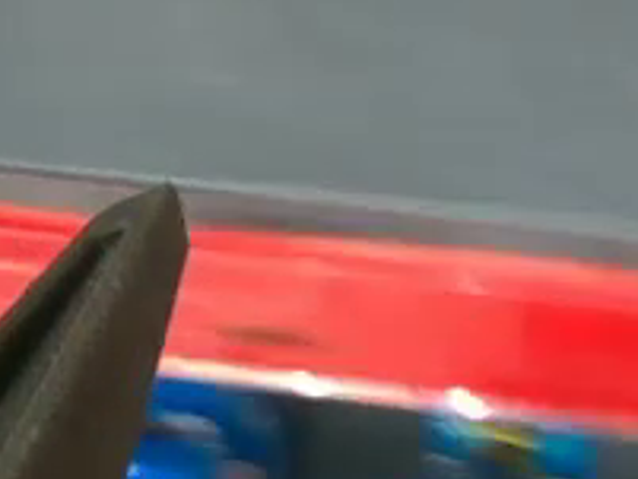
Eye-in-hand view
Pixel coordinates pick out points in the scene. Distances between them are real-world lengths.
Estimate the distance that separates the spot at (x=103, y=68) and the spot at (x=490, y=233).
10.9 cm.
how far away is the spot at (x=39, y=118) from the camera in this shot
26.4 cm.
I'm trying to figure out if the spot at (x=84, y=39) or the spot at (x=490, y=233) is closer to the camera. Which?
The spot at (x=490, y=233).
